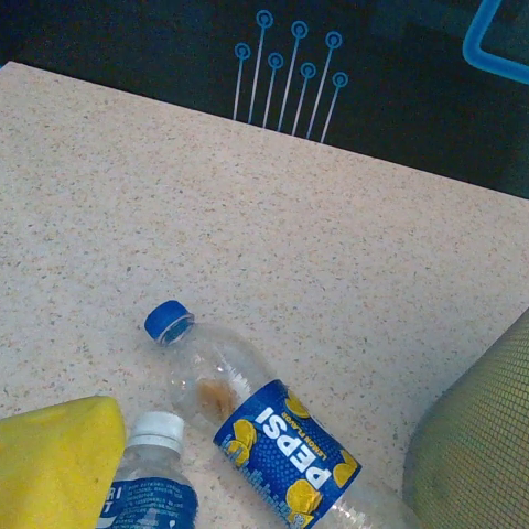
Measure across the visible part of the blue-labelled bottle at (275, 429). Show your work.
Actual size ≈ 5.3 cm
Opposite edges: (236, 467), (301, 404)
Size in the image = sqrt((301 - 236)^2 + (467 - 404)^2) = 91 px
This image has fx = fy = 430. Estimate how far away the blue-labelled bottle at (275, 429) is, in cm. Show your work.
Distance from the camera = focal length * actual size / size in the image = 430 * 5.3 / 91 = 25.0 cm
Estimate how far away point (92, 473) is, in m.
0.08
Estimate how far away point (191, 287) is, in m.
0.36
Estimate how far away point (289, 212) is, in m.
0.45
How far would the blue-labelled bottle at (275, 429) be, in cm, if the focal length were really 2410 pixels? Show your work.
Distance from the camera = focal length * actual size / size in the image = 2410 * 5.3 / 91 = 140.4 cm
